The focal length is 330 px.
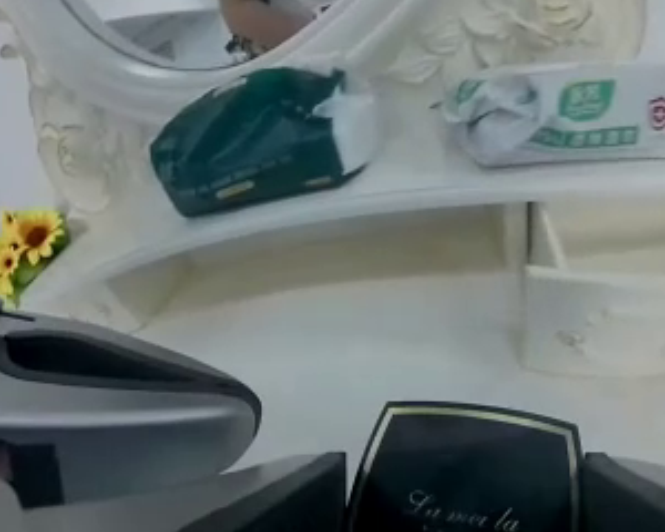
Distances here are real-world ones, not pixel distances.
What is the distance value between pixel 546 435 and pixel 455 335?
0.139 meters

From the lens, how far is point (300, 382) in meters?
0.233

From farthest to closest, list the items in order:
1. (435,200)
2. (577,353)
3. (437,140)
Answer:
(437,140), (435,200), (577,353)

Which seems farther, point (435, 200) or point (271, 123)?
point (271, 123)

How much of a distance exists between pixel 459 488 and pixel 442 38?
0.291m

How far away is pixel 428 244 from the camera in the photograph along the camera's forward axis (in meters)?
0.300

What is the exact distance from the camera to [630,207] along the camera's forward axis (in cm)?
16.2

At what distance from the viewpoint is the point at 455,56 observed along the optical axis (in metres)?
0.236

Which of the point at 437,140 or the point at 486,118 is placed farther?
the point at 437,140

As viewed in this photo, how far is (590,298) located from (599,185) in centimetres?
7.6

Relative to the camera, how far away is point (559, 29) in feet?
0.592

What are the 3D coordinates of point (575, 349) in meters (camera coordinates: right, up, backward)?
(0.117, -0.041, -0.132)

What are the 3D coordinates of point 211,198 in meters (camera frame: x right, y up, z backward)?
(-0.089, 0.049, -0.258)

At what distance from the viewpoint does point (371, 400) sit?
0.198 metres

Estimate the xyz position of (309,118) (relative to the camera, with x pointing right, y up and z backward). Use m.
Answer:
(-0.019, 0.095, -0.221)

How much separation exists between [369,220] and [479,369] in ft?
0.698

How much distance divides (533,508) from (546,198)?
0.515 ft

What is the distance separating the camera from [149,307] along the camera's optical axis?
0.393 metres

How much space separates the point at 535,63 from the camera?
209 mm

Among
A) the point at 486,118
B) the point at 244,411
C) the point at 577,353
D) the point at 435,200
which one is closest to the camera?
the point at 244,411

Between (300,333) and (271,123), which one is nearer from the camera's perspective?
(271,123)

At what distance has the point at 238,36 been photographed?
1.003 ft

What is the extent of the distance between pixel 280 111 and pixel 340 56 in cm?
5.4
